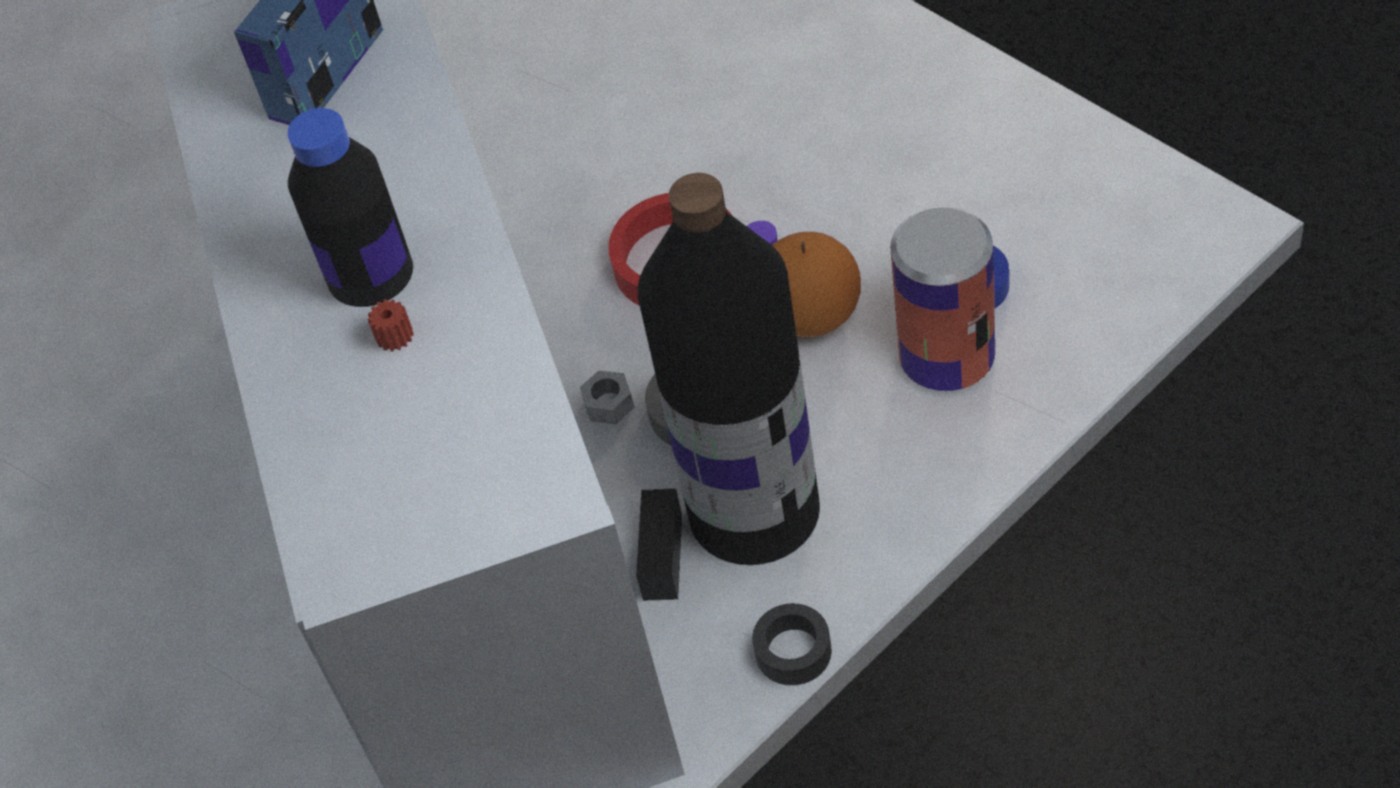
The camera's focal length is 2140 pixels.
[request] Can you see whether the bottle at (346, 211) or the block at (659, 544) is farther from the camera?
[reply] the block
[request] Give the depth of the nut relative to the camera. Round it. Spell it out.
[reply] one hundred forty-eight centimetres
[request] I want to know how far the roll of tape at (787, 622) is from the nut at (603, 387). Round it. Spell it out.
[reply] twenty-four centimetres
